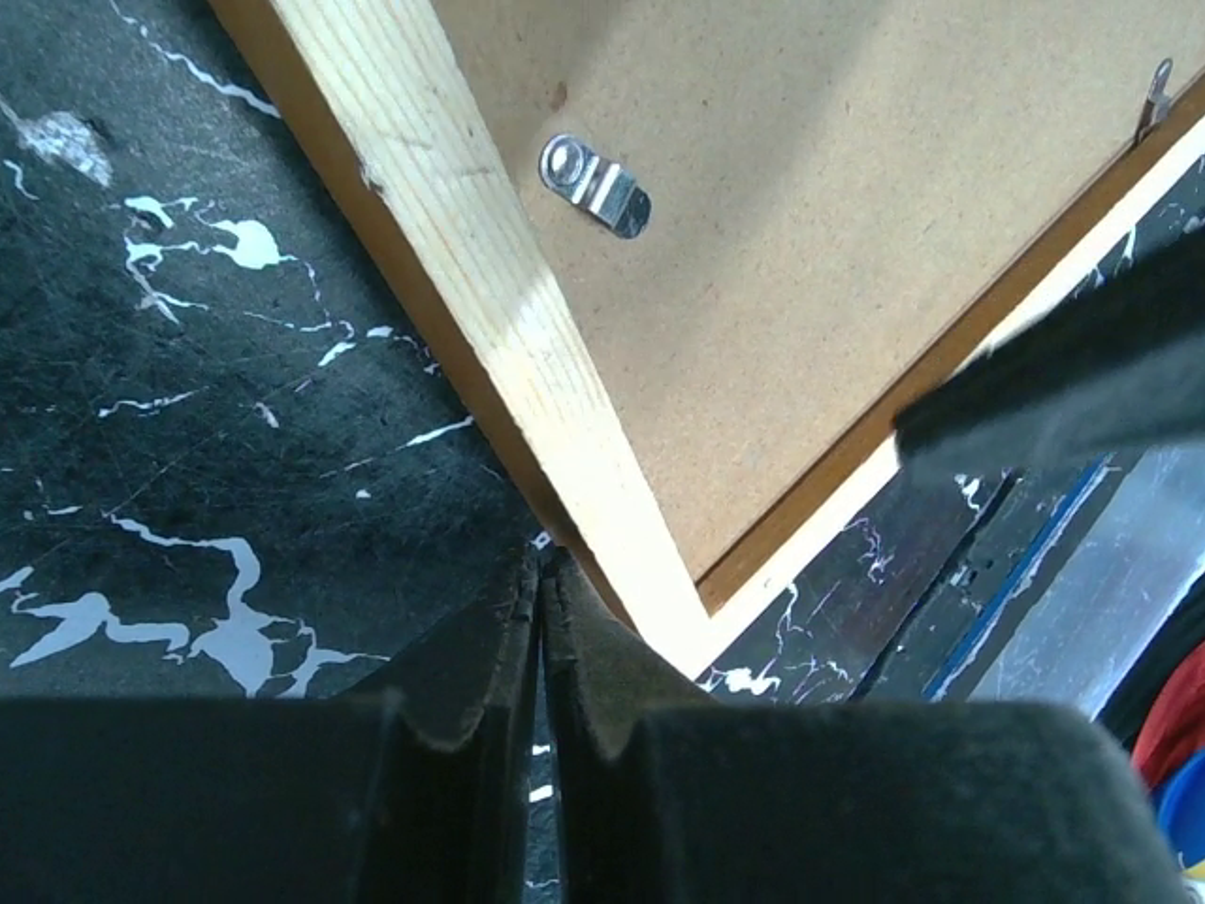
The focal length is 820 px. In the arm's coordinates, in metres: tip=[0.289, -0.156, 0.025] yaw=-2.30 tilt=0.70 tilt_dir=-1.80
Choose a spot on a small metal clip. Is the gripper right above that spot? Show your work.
Small metal clip: pixel (590, 179)
Spot straight below the gripper: (512, 535)
Offset right in the picture ≈ 0.007 m
Offset up in the picture ≈ 0.067 m
Picture right, in the arm's axes = (cos(yaw), sin(yaw)) = (cos(-2.30), sin(-2.30)) = (-0.666, -0.746)
Picture up, in the arm's axes = (-sin(yaw), cos(yaw)) = (0.746, -0.666)
Move = offset right × picture right + offset up × picture up = 0.007 × (-0.666, -0.746) + 0.067 × (0.746, -0.666) = (0.045, -0.050) m
New position = tip + move = (0.289, -0.156) + (0.045, -0.050) = (0.334, -0.206) m
Distance to move = √(0.045² + (-0.050)²) = 0.067 m
Lined up (within 0.02 m)? 0.067 ≥ 0.02, so no
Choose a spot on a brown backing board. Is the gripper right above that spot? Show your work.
Brown backing board: pixel (861, 140)
Spot straight below the gripper: (512, 535)
Offset right in the picture ≈ 0.070 m
Offset up in the picture ≈ 0.065 m
Picture right, in the arm's axes = (cos(yaw), sin(yaw)) = (cos(-2.30), sin(-2.30)) = (-0.666, -0.746)
Picture up, in the arm's axes = (-sin(yaw), cos(yaw)) = (0.746, -0.666)
Move = offset right × picture right + offset up × picture up = 0.070 × (-0.666, -0.746) + 0.065 × (0.746, -0.666) = (0.002, -0.096) m
New position = tip + move = (0.289, -0.156) + (0.002, -0.096) = (0.291, -0.252) m
Distance to move = √(0.002² + (-0.096)²) = 0.096 m
Lined up (within 0.02 m)? 0.096 ≥ 0.02, so no
